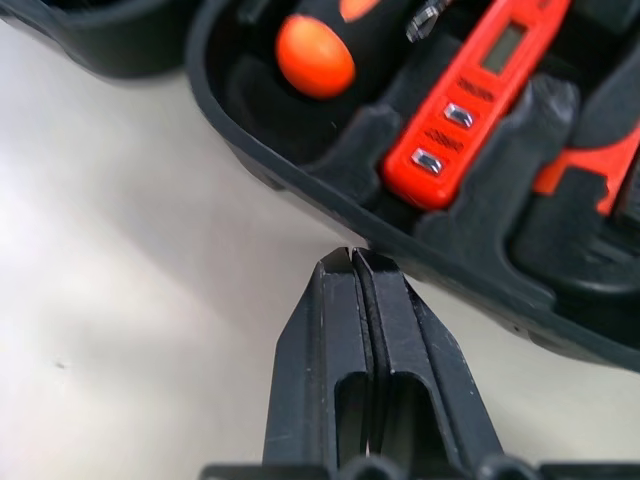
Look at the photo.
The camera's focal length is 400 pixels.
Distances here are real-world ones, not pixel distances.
For the log: distance between the point at (385, 301) and the point at (551, 300)?
1.5 in

i need the depth for the point at (385, 301)
2.9 in

How far does the camera sit from the point at (551, 300)?
3.3 in

